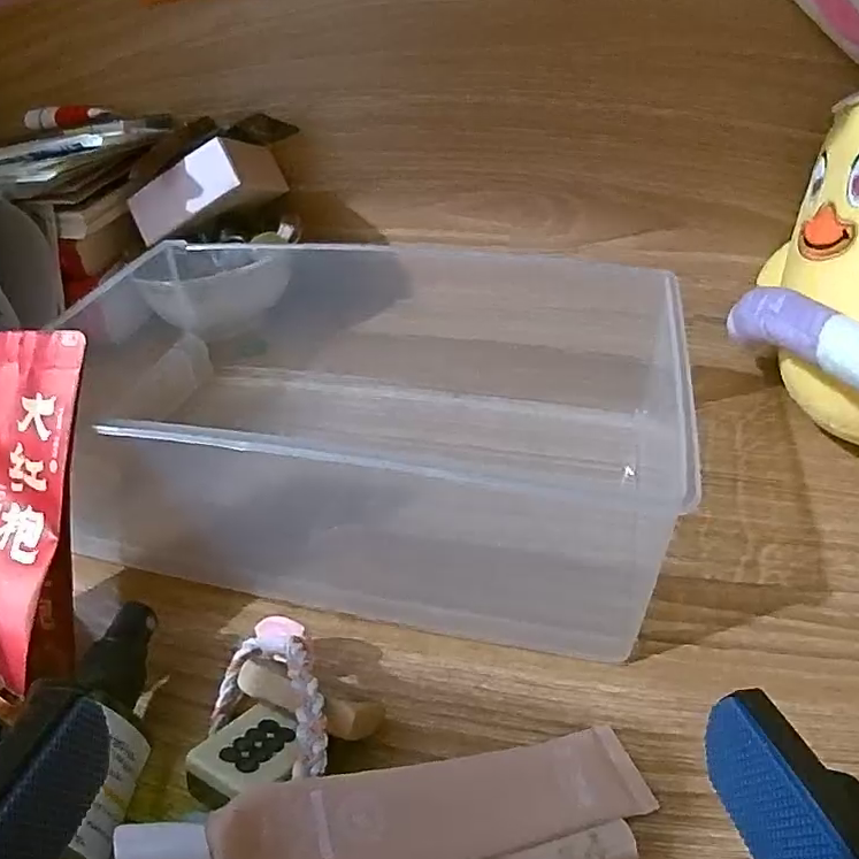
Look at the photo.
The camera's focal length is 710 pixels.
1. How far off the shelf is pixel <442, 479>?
7.0cm
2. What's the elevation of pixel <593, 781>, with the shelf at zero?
0.0cm
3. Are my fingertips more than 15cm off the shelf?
No
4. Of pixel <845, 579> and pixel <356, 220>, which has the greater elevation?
Pixel <356, 220>
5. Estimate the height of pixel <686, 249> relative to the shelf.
4.7cm
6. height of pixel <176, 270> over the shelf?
6.4cm
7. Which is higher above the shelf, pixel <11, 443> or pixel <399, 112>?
Pixel <399, 112>
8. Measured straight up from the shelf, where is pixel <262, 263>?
6.7cm
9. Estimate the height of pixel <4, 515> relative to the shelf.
5.3cm
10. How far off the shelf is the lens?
18.7cm
